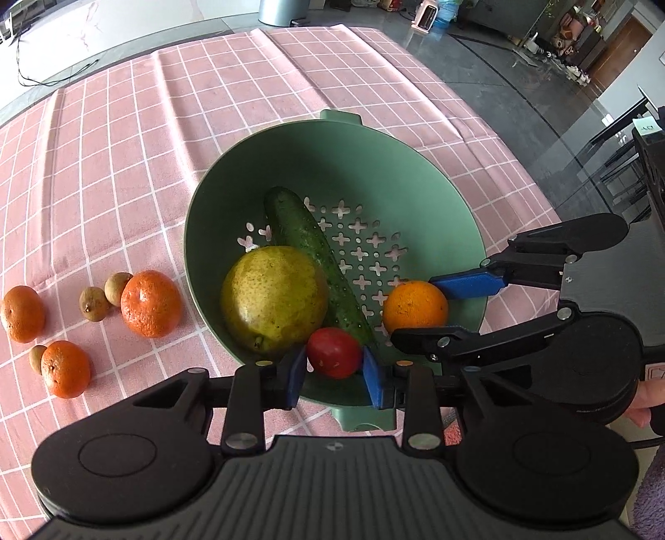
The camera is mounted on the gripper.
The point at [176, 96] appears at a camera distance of 29.1 cm.
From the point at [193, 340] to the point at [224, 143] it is 19.4 cm.
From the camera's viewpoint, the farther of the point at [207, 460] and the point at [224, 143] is the point at [224, 143].
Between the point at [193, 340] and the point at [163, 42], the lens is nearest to the point at [193, 340].
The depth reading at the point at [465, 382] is 8.7 cm.
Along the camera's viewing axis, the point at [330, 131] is 21.4 cm out.
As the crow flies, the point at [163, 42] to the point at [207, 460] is 156.6 cm.
